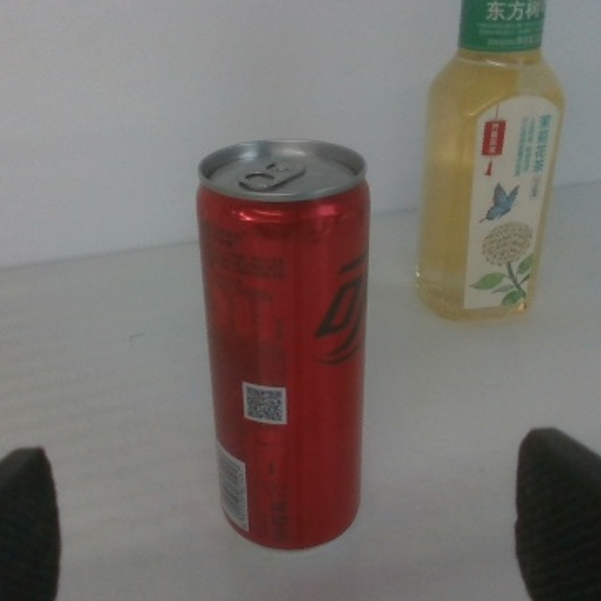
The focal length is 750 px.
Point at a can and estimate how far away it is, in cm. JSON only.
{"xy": [281, 349], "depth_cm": 23.2}
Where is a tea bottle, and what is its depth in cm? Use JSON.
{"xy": [493, 167], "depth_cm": 38.7}
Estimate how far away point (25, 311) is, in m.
0.475
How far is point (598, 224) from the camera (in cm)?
56.6
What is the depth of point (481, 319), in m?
0.437
